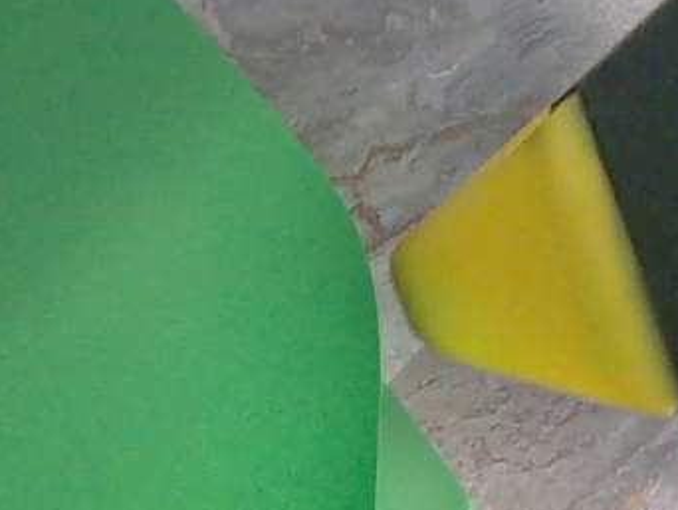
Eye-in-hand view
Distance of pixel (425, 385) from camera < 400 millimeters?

Yes.

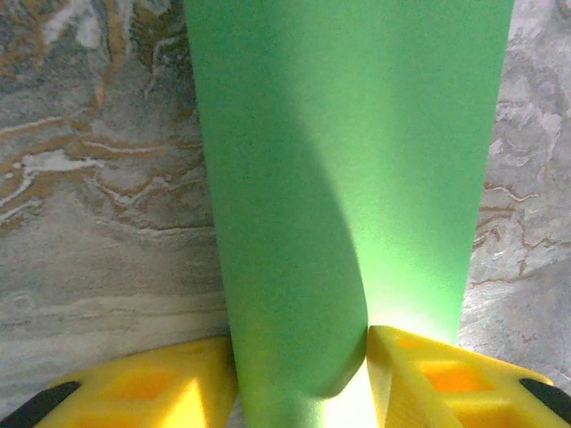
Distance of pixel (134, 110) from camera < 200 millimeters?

Yes.

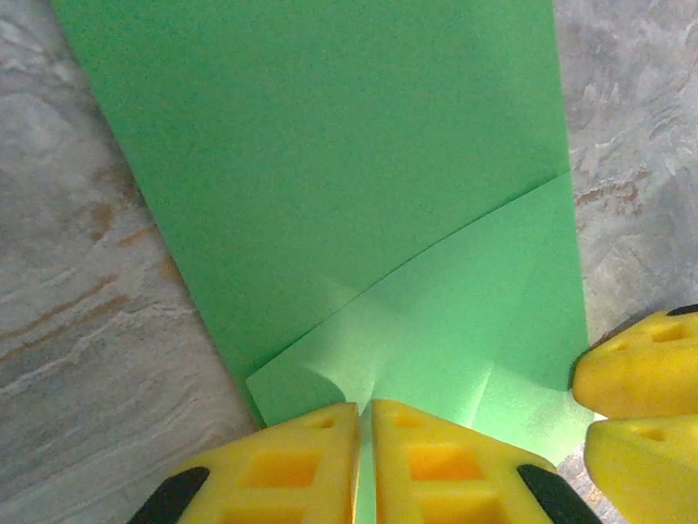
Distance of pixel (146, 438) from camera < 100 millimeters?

Yes.

